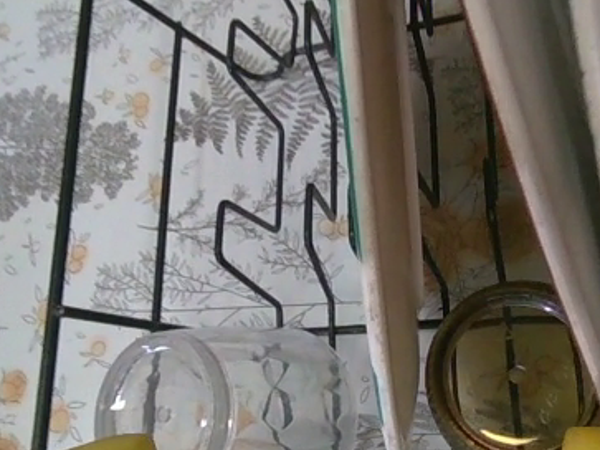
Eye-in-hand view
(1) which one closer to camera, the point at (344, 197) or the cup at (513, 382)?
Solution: The cup at (513, 382) sits closer.
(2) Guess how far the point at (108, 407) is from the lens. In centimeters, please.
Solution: About 22.9 cm.
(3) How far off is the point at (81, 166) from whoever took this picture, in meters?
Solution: That's 0.398 m.
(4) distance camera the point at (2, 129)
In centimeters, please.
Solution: It's 43.2 cm away.
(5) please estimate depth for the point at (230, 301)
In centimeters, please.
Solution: Roughly 33.5 cm from the viewpoint.
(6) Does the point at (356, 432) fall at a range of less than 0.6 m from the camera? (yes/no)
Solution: Yes
